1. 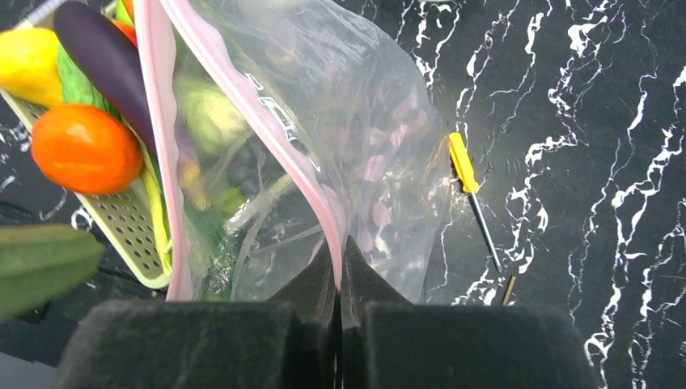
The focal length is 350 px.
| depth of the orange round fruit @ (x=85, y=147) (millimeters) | 288 |
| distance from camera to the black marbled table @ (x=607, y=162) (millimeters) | 397 |
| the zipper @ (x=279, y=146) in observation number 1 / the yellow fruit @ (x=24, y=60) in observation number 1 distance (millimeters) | 385 |
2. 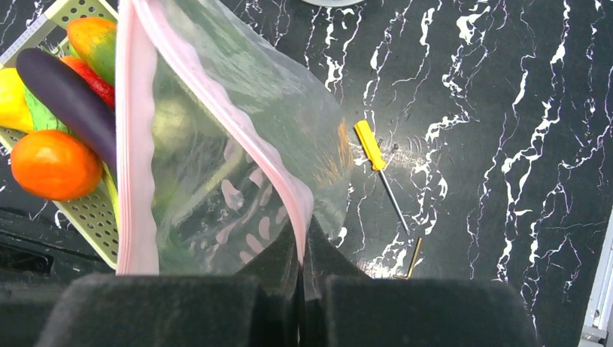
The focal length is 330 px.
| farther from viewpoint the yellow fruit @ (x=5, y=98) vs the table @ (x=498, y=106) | table |
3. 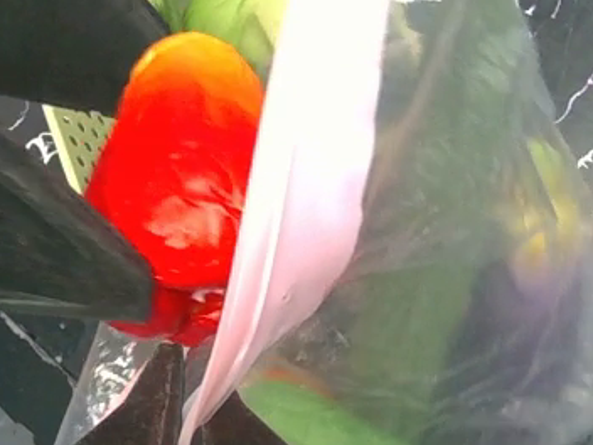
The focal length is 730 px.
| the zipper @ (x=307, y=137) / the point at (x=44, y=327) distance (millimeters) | 451 |
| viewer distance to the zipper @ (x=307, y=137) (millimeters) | 108 |
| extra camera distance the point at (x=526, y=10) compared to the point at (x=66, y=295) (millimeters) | 314 |
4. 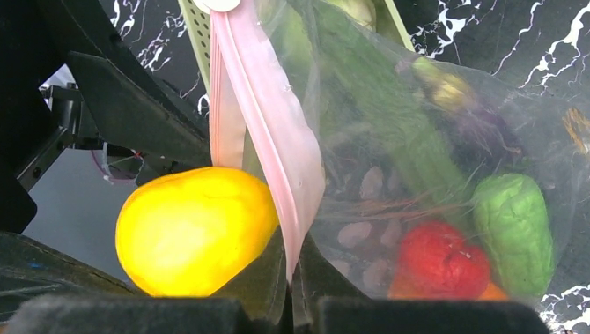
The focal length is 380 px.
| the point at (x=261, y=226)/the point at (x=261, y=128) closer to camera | point at (x=261, y=128) |
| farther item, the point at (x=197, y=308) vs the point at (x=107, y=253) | point at (x=107, y=253) |
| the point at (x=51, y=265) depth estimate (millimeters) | 134 |
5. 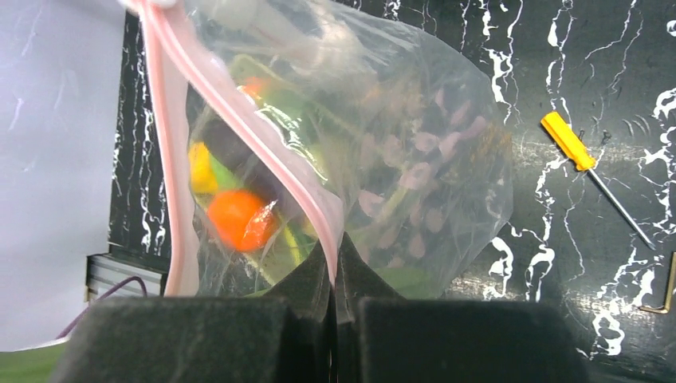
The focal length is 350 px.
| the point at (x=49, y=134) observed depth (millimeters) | 620 |
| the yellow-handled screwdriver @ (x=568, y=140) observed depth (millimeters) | 351 |
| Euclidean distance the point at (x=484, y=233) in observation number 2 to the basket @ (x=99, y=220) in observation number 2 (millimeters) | 487 |
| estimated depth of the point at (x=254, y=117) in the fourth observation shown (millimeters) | 108 |
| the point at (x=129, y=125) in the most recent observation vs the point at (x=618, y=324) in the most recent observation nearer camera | point at (x=618, y=324) in the most recent observation |
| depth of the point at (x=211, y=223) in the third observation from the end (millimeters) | 135 |
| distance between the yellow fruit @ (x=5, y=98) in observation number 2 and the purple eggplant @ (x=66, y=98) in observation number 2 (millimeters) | 100 |
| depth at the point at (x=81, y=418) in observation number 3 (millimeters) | 486 |
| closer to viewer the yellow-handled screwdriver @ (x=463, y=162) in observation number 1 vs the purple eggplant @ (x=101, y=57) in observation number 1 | purple eggplant |
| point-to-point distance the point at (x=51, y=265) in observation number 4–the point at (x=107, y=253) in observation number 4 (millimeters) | 556 |
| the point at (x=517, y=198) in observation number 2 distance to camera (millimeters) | 427 |
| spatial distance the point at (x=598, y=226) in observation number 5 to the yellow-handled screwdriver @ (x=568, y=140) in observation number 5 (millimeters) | 93 |
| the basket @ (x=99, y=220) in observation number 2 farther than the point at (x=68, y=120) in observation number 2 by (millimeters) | 51 |
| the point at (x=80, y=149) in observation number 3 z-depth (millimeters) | 449 |
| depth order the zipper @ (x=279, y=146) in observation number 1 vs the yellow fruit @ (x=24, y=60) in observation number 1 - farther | yellow fruit |
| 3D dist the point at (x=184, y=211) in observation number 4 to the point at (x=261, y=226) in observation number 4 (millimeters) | 27 |
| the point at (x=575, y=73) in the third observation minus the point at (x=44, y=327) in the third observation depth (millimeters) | -69 |
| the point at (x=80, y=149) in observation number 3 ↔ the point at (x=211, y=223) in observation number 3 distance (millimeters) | 339 |
